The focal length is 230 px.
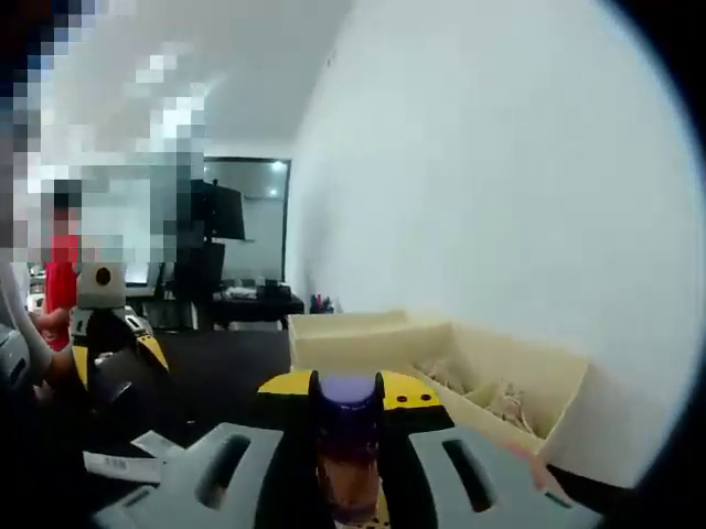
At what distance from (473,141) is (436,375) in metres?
0.318

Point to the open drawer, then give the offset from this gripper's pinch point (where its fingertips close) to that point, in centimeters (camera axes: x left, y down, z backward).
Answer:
[496,386], offset (-13.6, 6.8, -5.0)

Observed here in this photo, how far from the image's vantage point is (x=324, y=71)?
121.8 centimetres

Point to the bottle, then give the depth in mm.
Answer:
(351, 452), 79 mm

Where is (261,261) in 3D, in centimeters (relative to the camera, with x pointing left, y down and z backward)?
(101.9, -2.5, -255.6)

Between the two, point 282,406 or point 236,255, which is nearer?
point 282,406

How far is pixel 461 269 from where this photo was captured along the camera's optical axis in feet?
1.003

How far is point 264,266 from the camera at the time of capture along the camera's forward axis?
2.560 metres

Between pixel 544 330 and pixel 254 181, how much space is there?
289.6cm

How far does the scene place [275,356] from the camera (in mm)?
534

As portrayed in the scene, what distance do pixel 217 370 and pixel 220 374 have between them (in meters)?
0.017

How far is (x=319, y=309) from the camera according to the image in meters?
0.745

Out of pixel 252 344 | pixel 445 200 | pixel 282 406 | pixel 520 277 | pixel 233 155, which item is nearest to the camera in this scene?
pixel 282 406

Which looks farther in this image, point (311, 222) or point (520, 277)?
point (311, 222)

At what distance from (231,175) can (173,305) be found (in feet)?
7.013

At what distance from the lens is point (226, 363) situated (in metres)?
0.453

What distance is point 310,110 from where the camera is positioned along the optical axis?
62.51 inches

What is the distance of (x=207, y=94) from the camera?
138.1 cm

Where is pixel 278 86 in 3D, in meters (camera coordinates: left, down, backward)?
(0.609, -1.503, -1.485)
